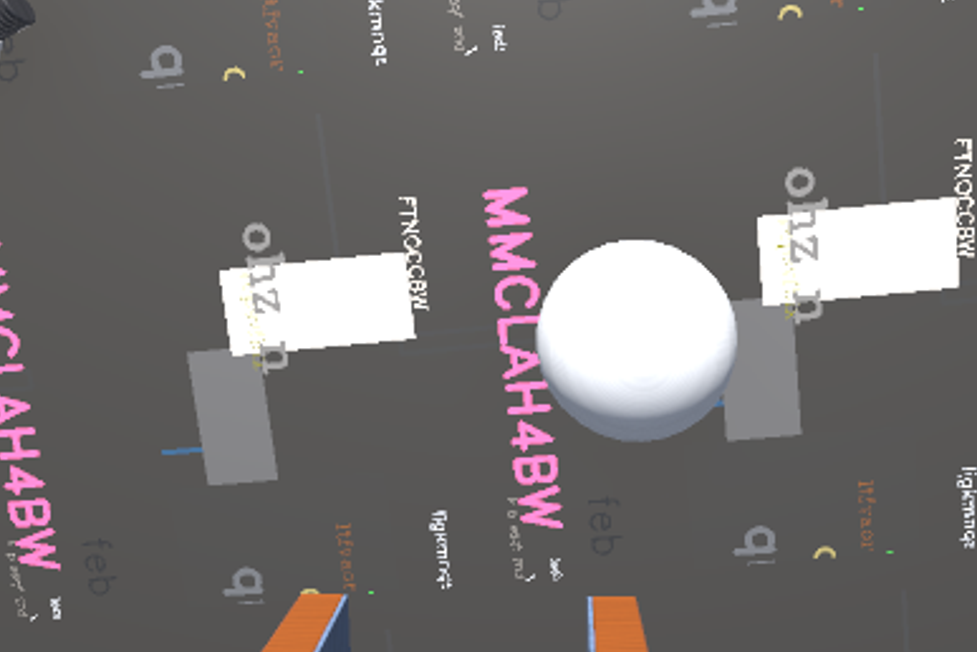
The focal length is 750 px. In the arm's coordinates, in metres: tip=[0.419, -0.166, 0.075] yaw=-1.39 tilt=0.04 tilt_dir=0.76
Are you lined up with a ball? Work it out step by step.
Ball: pixel (637, 339)
Going straight down, the gripper lands at: (520, 436)
Offset right in the picture: about 0.035 m
Offset up in the picture: about 0.045 m
Picture right, in the arm's axes = (cos(yaw), sin(yaw)) = (cos(-1.39), sin(-1.39)) = (0.180, -0.984)
Picture up, in the arm's axes = (-sin(yaw), cos(yaw)) = (0.984, 0.180)
Move = offset right * picture right + offset up * picture up = 0.035 * (0.180, -0.984) + 0.045 * (0.984, 0.180) = (0.051, -0.026) m
Goal = tip + move = (0.419, -0.166) + (0.051, -0.026) = (0.470, -0.192) m
Distance to move = sqrt(0.051^2 + (-0.026)^2) = 0.057 m
Lined up (within 0.02 m)? 0.057 >= 0.02, so no
